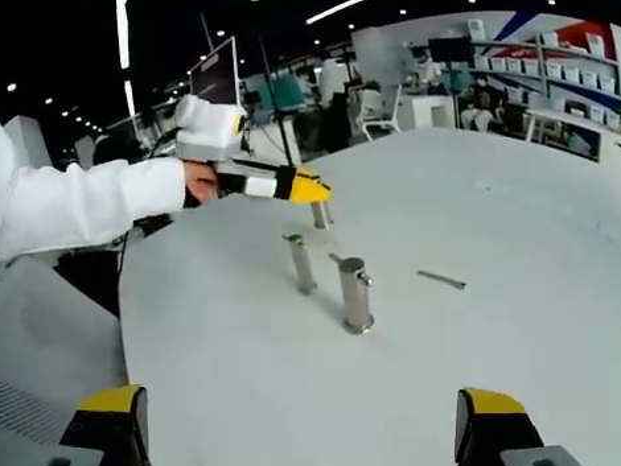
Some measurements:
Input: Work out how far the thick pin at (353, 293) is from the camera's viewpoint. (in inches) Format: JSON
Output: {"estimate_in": 8.1}
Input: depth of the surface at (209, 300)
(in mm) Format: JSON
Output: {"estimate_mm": 304}
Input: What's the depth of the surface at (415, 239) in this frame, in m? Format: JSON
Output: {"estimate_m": 0.331}
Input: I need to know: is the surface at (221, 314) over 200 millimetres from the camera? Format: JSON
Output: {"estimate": true}
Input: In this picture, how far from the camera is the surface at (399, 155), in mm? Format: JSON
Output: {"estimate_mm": 693}
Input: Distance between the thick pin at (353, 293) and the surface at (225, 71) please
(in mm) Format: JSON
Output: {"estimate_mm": 769}
